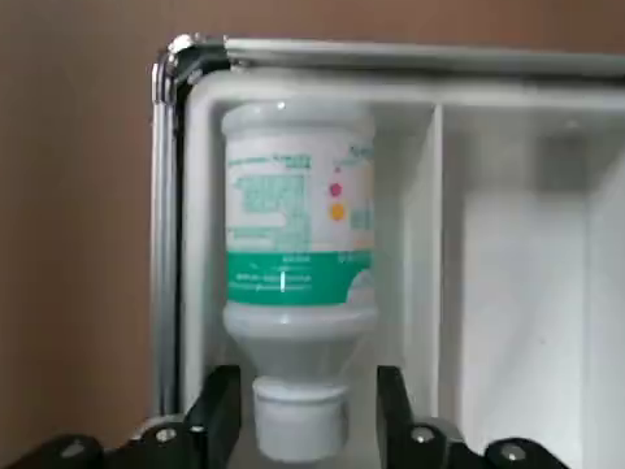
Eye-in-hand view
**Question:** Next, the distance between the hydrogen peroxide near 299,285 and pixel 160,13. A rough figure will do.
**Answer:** ~19 cm

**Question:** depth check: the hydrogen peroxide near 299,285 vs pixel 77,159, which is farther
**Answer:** Pixel 77,159

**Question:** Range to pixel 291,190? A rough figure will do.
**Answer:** ~13 cm

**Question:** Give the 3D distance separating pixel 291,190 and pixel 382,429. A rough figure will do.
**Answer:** ~6 cm

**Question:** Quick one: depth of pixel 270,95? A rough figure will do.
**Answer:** ~14 cm

